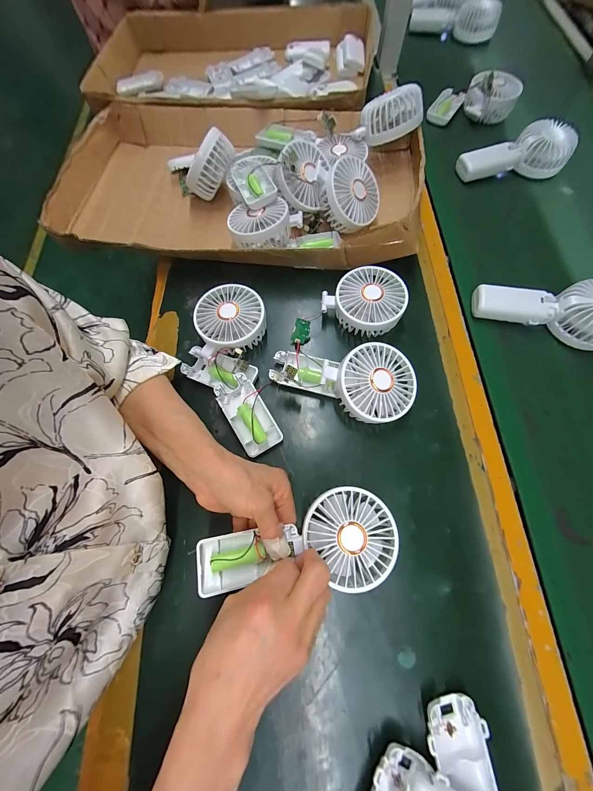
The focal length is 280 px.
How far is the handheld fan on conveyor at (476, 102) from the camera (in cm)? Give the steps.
Endpoints: (434, 100), (518, 98)
Physical span ≈ 15.2 cm
Span in pixels = √((518 − 434)² + (100 − 98)²) = 84 px
Distance = focal length × physical span / span in pixels = 280 × 15.2 / 84 = 50.7 cm
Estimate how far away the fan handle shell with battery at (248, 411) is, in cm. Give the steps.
Endpoints: (218, 382), (260, 455)
Physical span ≈ 9.7 cm
Span in pixels = √((260 − 218)² + (455 − 382)²) = 84 px
Distance = focal length × physical span / span in pixels = 280 × 9.7 / 84 = 32.3 cm
